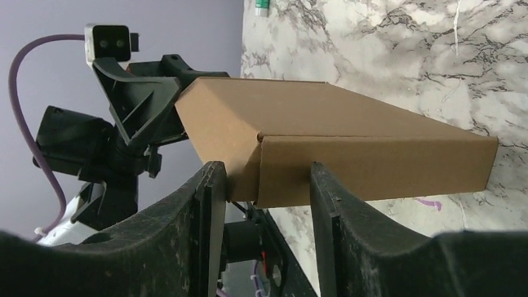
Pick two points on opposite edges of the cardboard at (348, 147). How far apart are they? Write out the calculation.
True span ~ 16.8 cm
Endpoints: (191, 140), (494, 154)
Span in the image = sqrt((494 - 191)**2 + (154 - 140)**2) = 303 px
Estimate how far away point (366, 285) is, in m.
0.051
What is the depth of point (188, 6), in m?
0.695
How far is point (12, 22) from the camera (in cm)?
61.0
